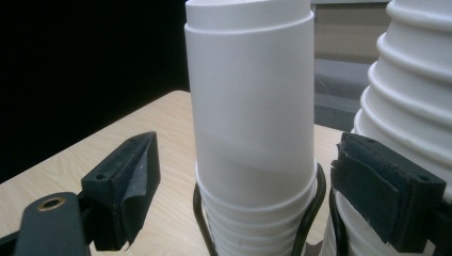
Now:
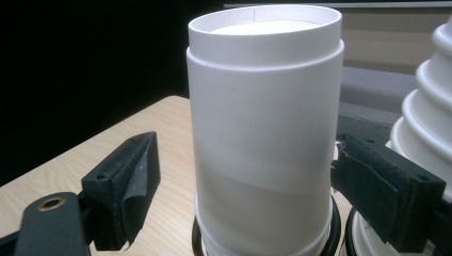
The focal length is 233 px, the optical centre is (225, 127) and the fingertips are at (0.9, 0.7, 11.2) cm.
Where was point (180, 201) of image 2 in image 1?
[185, 185]
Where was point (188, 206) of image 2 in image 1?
[192, 189]
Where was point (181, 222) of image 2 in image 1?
[185, 203]
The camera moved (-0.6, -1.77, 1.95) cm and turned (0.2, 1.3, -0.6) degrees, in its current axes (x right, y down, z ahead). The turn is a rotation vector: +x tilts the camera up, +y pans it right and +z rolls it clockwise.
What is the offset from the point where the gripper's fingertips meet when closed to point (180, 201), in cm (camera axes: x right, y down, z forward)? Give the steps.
Match in image 1: (185, 185)
Lens distortion: small
Corrected for the turn = (185, 185) rotated by (-0.2, -1.3, 0.6) degrees = (179, 186)
Parallax in y = 186 - 201 = -15 px
Pixels from centre = 186 - 127 = 59 px
Depth = (focal length × move down - pixels from centre × move ahead) / parallax = (233 × (-1.77) - 59 × 1.95) / (-15) = (-412.41 - 115.05) / (-15) = -527.46 / (-15) = 35.2 cm
Right of the camera = (x - centre x) × depth / focal length = (180 - 225) × 35.2 / 233 = -6.8 cm
Down from the camera = (y - centre y) × depth / focal length = (201 - 127) × 35.2 / 233 = 11.2 cm
Offset = (right, down, depth) - fingertips = (-6.8, 11.2, 35.2) - (0.9, 0.7, 11.2) = (-7.7, 10.5, 24.0) cm
Between the fingers? no
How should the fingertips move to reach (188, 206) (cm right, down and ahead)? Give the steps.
Match in image 1: (192, 189)
Lens distortion: small
Corrected for the turn = (192, 189) rotated by (-0.2, -1.3, 0.6) degrees = (186, 190)
Parallax in y = 190 - 206 = -16 px
Pixels from centre = 190 - 127 = 63 px
Depth = (focal length × move down - pixels from centre × move ahead) / parallax = (233 × (-1.77) - 63 × 1.95) / (-16) = (-412.41 - 122.85) / (-16) = -535.26 / (-16) = 33.5 cm
Right of the camera = (x - centre x) × depth / focal length = (188 - 225) × 33.5 / 233 = -5.3 cm
Down from the camera = (y - centre y) × depth / focal length = (206 - 127) × 33.5 / 233 = 11.4 cm
Offset = (right, down, depth) - fingertips = (-5.3, 11.4, 33.5) - (0.9, 0.7, 11.2) = (-6.2, 10.7, 22.3) cm
Between the fingers? no
